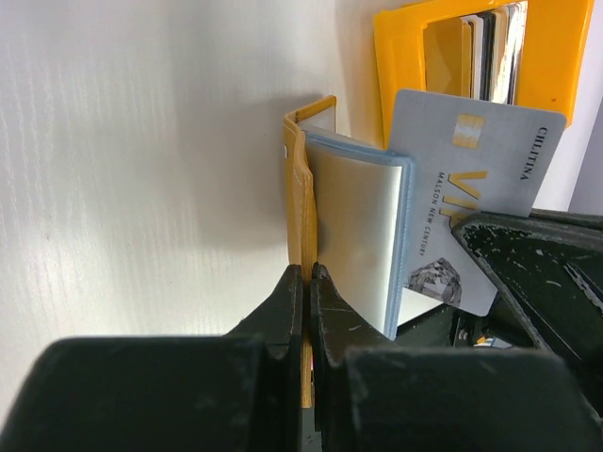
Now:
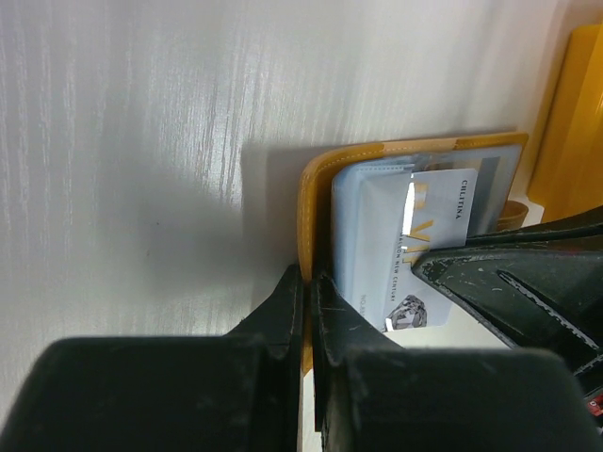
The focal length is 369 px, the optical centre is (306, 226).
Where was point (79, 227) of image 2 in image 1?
out of view
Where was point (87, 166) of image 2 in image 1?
out of view
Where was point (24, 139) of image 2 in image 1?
out of view
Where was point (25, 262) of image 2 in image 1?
out of view
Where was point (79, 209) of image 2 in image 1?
out of view
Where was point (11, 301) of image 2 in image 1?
out of view
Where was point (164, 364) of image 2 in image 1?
on the gripper
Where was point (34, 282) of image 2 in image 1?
out of view
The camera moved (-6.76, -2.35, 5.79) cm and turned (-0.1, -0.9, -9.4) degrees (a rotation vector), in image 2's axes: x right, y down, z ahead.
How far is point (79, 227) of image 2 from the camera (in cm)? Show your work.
Same point in image 1: out of view, so can't triangulate
Depth ≈ 9.8 cm
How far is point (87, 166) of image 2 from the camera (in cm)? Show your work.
Same point in image 1: out of view, so can't triangulate
Depth ≈ 9.3 cm
